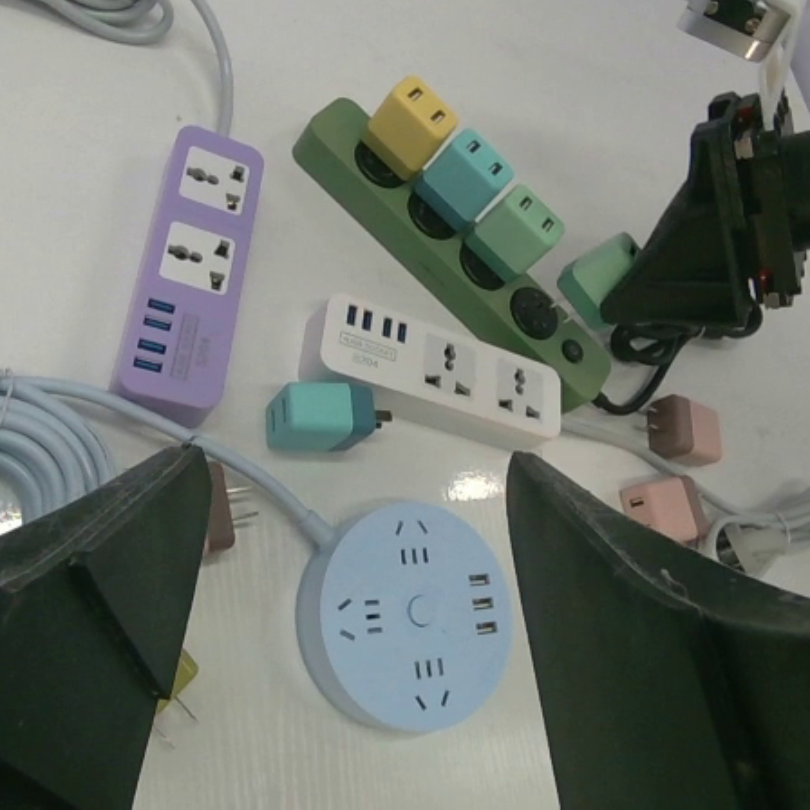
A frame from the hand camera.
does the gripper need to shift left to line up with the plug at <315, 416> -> Yes
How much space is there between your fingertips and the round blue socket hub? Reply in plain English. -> It measures 212 millimetres.
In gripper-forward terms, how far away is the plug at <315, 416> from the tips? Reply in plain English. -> That'd be 121 millimetres.
